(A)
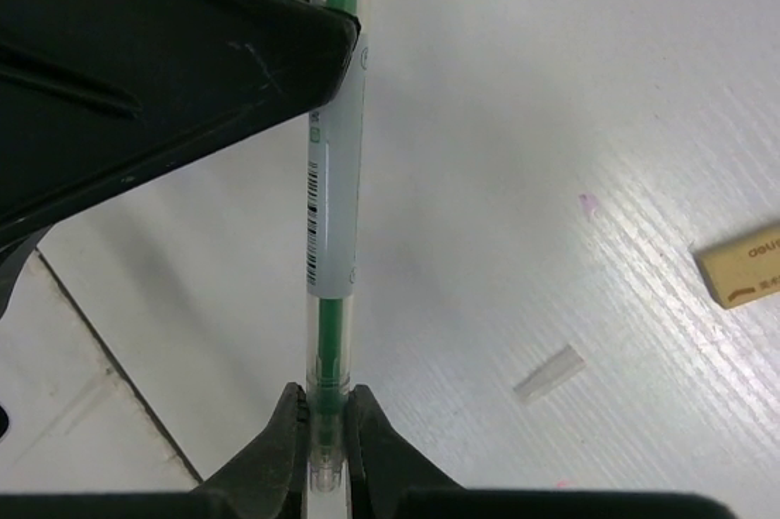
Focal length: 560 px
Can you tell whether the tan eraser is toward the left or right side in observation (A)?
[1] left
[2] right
[2]
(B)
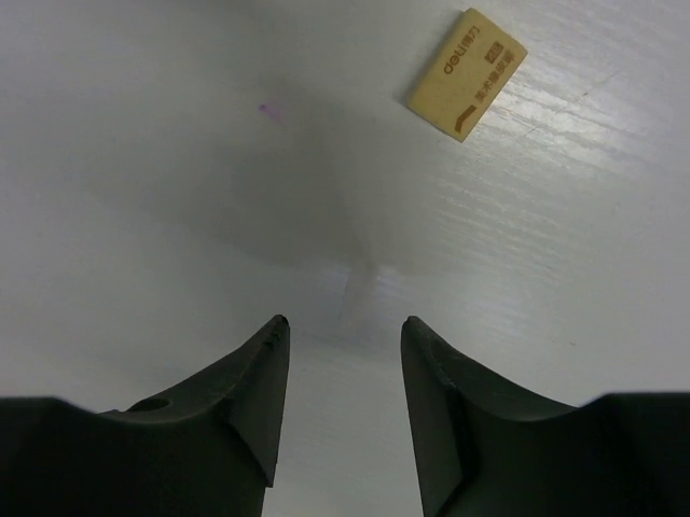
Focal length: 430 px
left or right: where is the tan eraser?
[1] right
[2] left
[1]
